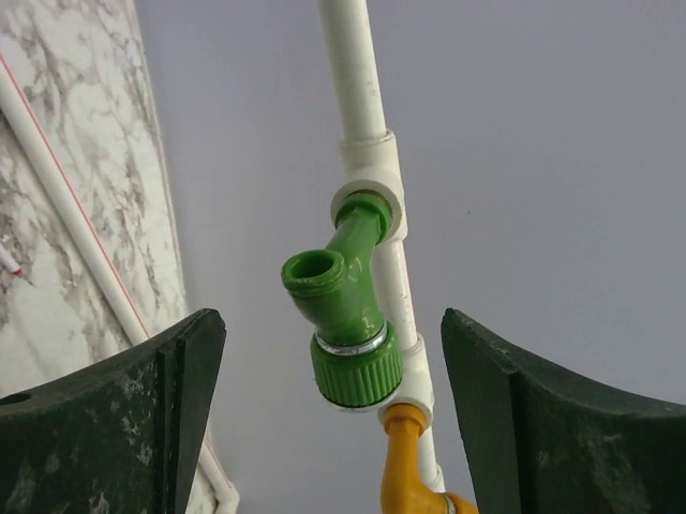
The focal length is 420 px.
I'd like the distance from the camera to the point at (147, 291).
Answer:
Approx. 0.631 m.
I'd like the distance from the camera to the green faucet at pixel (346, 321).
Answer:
Approx. 0.150 m.
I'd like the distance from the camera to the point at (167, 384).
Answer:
Approx. 0.102 m.
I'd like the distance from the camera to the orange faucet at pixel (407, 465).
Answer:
Approx. 0.248 m.
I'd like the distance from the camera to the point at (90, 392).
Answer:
Approx. 0.074 m.
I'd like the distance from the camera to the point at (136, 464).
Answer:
Approx. 0.087 m.
